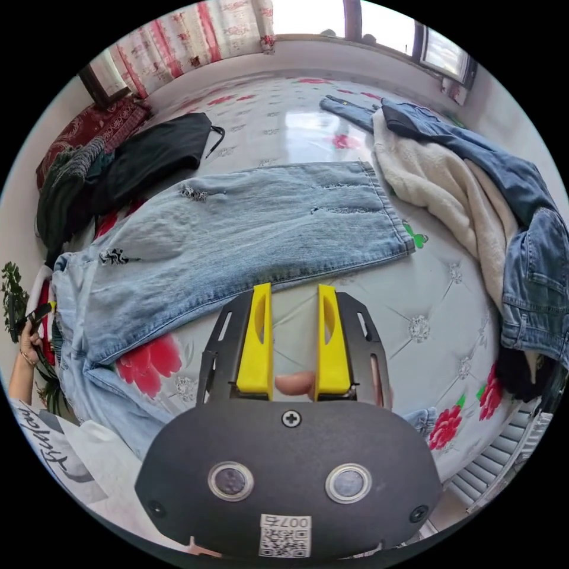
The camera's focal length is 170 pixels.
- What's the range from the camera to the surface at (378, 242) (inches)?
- about 9.9 in
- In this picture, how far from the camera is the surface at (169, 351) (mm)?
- about 239 mm
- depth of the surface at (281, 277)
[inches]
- about 9.8 in
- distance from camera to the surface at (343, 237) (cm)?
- about 25.9 cm
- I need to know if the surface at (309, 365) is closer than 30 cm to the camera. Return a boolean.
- true
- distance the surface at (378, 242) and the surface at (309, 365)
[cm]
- about 22.7 cm
